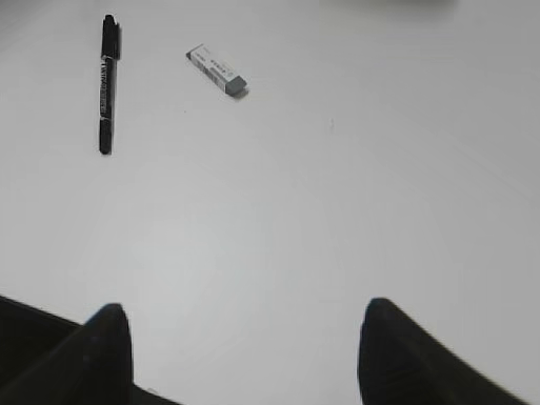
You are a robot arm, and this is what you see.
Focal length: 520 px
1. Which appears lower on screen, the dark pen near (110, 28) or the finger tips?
the finger tips
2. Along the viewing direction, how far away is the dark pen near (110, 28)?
441 millimetres
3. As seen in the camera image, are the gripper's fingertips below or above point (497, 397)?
above
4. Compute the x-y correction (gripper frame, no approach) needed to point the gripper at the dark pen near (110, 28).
110 millimetres to the left; 48 millimetres up
